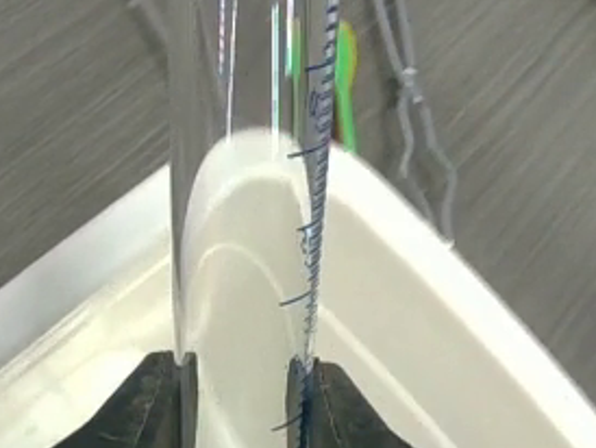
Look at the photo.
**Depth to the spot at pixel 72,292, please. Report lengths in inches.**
7.5 inches

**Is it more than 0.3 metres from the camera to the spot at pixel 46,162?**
yep

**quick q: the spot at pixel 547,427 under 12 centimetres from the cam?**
nope

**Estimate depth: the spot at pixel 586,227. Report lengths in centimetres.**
50.7 centimetres

